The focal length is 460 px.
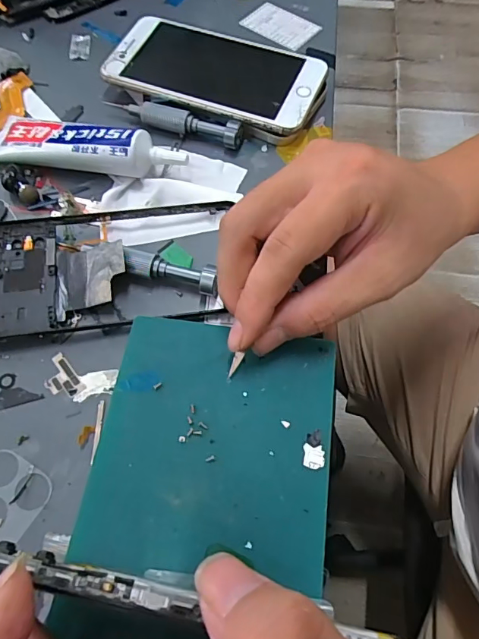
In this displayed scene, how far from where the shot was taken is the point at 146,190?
11.82 inches

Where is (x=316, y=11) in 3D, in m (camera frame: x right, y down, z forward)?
(0.067, -0.267, 0.393)

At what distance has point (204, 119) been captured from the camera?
320 mm

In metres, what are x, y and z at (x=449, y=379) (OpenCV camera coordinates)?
(0.218, 0.063, 0.477)

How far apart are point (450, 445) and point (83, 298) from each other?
401 mm

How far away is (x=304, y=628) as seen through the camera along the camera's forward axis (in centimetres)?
10.0

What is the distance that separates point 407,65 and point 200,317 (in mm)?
1594

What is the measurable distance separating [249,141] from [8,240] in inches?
6.84

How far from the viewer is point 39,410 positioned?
239 millimetres

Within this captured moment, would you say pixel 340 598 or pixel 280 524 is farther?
pixel 340 598

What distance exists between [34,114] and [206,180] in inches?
5.77

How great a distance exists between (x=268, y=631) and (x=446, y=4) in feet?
6.952

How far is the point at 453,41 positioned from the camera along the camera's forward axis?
1546 millimetres

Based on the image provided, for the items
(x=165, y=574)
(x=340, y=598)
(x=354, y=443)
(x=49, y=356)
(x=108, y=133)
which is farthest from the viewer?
(x=354, y=443)

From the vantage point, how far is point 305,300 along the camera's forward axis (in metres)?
0.217

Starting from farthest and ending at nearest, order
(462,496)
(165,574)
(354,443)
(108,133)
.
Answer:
(354,443) → (462,496) → (108,133) → (165,574)

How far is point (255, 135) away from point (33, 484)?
26.0 centimetres

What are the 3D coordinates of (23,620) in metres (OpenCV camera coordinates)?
(-0.052, 0.072, 0.112)

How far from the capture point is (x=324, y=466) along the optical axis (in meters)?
0.210

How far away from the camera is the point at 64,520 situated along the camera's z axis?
8.50 inches

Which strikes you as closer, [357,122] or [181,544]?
[181,544]

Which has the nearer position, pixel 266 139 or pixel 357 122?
pixel 266 139

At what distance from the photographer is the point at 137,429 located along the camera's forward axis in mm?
218
